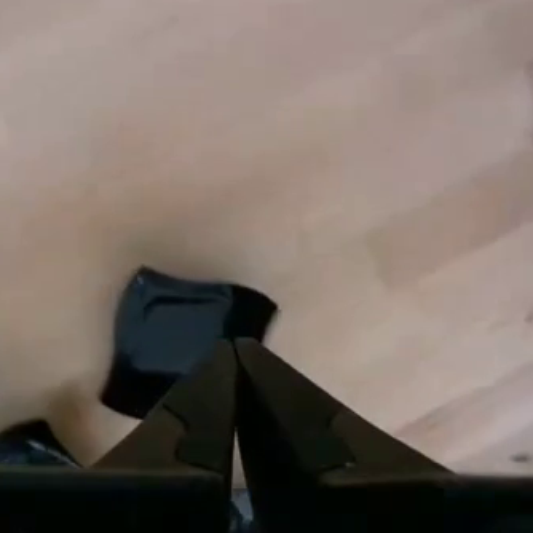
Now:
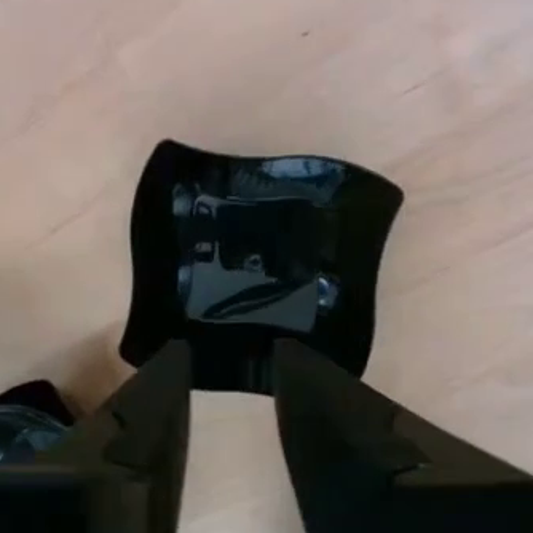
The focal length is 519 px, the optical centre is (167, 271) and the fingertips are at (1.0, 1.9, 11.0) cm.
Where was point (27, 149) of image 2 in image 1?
[23, 249]
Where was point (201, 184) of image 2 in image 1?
[160, 295]
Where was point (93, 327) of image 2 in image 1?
[63, 380]
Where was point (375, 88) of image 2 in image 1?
[262, 235]
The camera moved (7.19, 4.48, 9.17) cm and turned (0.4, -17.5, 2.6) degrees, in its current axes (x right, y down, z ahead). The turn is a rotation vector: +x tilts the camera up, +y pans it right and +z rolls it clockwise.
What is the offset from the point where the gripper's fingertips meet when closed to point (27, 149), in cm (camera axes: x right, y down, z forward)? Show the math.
In image 1: (23, 249)
Lens distortion: small
With the camera's turn undone = (23, 249) rotated by (-0.4, 17.5, -2.6) degrees = (184, 256)
Parallax in x = 184 - 27 = 157 px
Pixels from centre = 184 - 167 = 17 px
Depth = (focal length * move right - pixels from centre * move ahead) / parallax = (519 * 7.19 - 17 * 9.17) / 157 = (3731.61 - 155.89) / 157 = 3575.72 / 157 = 22.8 cm
Right of the camera = (x - centre x) * depth / focal length = (27 - 167) * 22.8 / 519 = -6.2 cm
Down from the camera = (y - centre y) * depth / focal length = (149 - 271) * 22.8 / 519 = -5.4 cm
Offset = (right, down, depth) - fingertips = (-6.2, -5.4, 22.8) - (1.0, 1.9, 11.0) = (-7.2, -7.3, 11.8) cm
Is that point where the fingertips would close? no
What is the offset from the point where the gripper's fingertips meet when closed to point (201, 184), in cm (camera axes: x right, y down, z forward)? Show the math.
In image 1: (160, 295)
Lens distortion: small
With the camera's turn undone = (160, 295) rotated by (-0.4, 17.5, -2.6) degrees = (324, 296)
Parallax in x = 324 - 201 = 123 px
Pixels from centre = 324 - 167 = 157 px
Depth = (focal length * move right - pixels from centre * move ahead) / parallax = (519 * 7.19 - 157 * 9.17) / 123 = (3731.61 - 1439.69) / 123 = 2291.92 / 123 = 18.6 cm
Right of the camera = (x - centre x) * depth / focal length = (201 - 167) * 18.6 / 519 = 1.2 cm
Down from the camera = (y - centre y) * depth / focal length = (184 - 271) * 18.6 / 519 = -3.1 cm
Offset = (right, down, depth) - fingertips = (1.2, -3.1, 18.6) - (1.0, 1.9, 11.0) = (0.2, -5.0, 7.6) cm
Is that point where the fingertips would close? no
